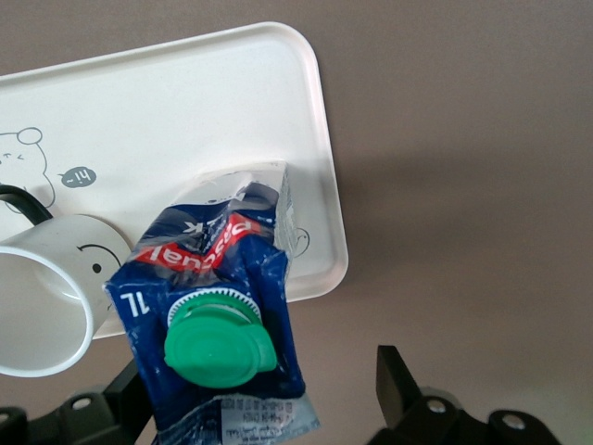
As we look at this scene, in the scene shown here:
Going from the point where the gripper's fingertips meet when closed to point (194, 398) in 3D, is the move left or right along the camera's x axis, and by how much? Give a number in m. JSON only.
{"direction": "left", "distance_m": 0.024}

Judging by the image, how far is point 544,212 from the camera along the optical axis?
31.5cm

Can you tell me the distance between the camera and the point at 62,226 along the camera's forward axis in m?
0.26

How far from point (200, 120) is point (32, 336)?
0.20m

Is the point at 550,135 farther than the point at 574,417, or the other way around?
the point at 574,417

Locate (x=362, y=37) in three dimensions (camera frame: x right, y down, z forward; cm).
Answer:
(4.7, -13.9, 26.5)

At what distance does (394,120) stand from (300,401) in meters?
0.23

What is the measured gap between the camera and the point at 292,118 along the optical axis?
278 mm

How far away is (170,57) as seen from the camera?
26.1cm

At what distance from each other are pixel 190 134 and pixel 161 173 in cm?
4.0

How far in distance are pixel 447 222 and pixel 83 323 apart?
1.030 ft

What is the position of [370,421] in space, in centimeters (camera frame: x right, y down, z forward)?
(7.6, 21.1, 38.0)

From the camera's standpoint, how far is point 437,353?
0.36 m

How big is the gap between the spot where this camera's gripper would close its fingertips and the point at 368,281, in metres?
0.18

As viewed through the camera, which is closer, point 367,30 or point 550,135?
point 367,30

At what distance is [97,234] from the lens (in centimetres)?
27.4

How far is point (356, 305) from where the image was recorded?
13.18 inches

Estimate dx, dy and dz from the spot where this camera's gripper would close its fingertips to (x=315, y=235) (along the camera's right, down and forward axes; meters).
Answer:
(0.025, -0.049, 0.145)

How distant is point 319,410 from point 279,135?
0.28 metres

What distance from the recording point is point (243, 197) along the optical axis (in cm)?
16.4

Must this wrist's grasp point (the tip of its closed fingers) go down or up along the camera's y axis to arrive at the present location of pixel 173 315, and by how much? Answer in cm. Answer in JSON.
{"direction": "up", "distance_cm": 3.1}

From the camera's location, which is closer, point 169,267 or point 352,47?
point 169,267

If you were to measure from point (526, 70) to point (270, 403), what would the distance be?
304 millimetres

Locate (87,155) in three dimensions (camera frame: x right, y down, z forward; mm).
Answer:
(-166, -54, 280)

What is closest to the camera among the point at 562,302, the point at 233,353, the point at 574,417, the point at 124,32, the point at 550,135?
the point at 233,353

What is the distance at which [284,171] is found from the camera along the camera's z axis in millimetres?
271

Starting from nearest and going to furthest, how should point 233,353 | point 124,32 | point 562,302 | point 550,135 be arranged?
point 233,353
point 124,32
point 550,135
point 562,302
